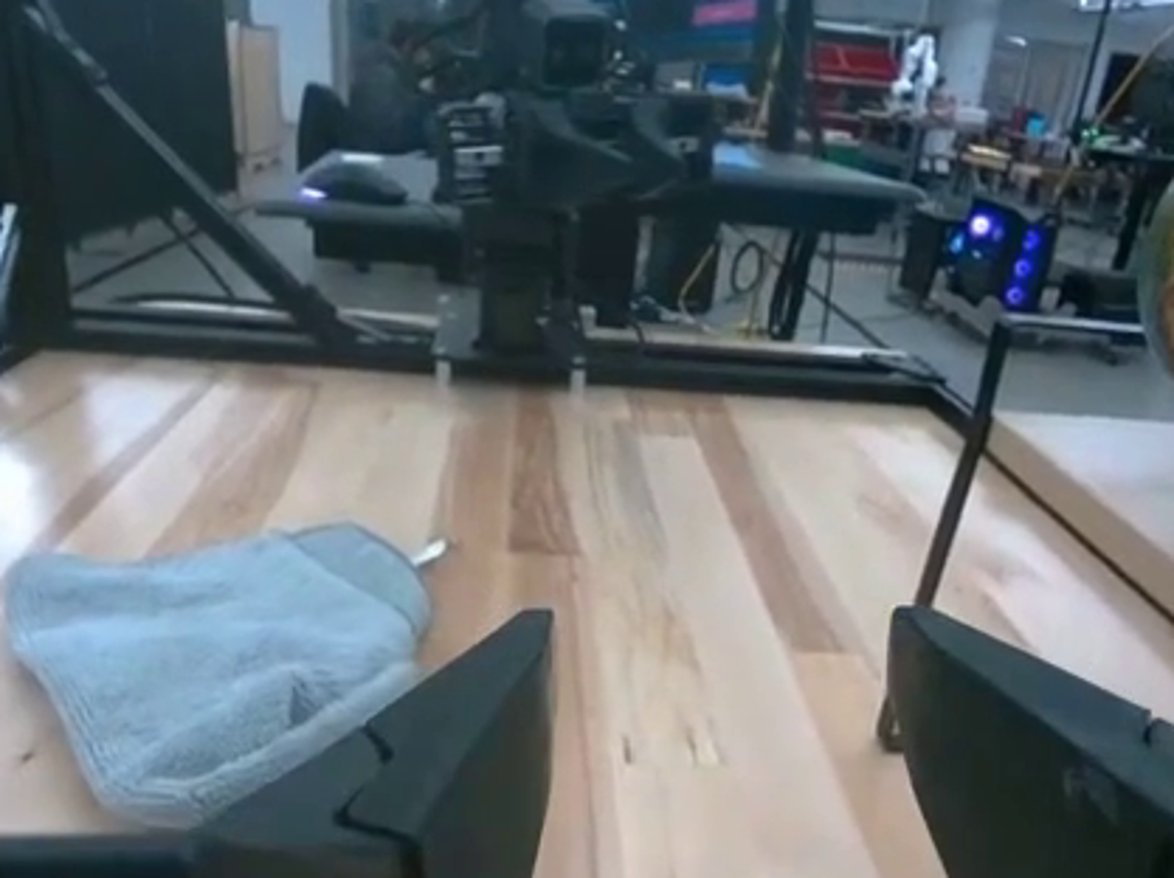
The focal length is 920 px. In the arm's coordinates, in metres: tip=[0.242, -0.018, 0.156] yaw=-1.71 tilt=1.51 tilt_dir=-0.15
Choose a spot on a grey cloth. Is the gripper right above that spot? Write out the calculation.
Grey cloth: pixel (218, 657)
Going straight down, the gripper lands: below the image
Error right in the image: about -0.147 m
Error up in the image: about 0.201 m
Image right, in the arm's axes = (cos(yaw), sin(yaw)) = (cos(-1.71), sin(-1.71)) = (-0.139, -0.990)
Image up, in the arm's axes = (-sin(yaw), cos(yaw)) = (0.990, -0.139)
Move = error right * image right + error up * image up = -0.147 * (-0.139, -0.990) + 0.201 * (0.990, -0.139) = (0.219, 0.118) m
Target = tip + move = (0.242, -0.018) + (0.219, 0.118) = (0.461, 0.100) m
Length of the move = sqrt(0.219^2 + 0.118^2) = 0.249 m
Lined up (within 0.02 m)? 0.249 >= 0.02, so no
